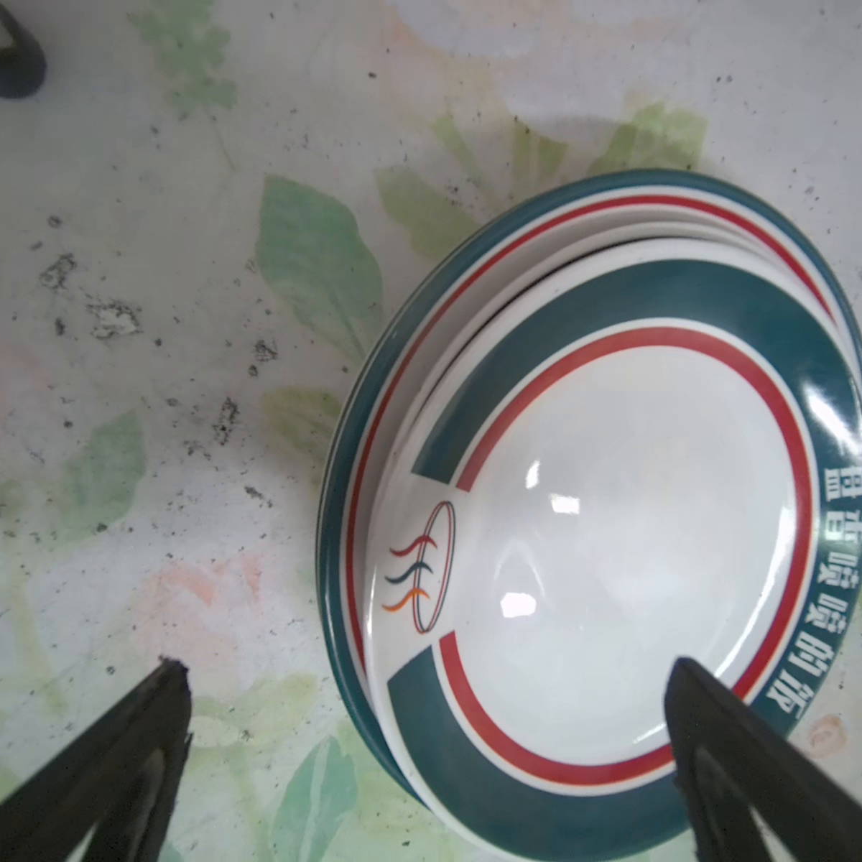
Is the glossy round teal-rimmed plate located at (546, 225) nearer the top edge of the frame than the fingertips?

yes

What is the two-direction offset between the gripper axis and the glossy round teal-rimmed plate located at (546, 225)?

3.1 cm right / 7.3 cm up

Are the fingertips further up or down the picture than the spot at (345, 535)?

down

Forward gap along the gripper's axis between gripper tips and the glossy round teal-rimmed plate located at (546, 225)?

7.0 cm

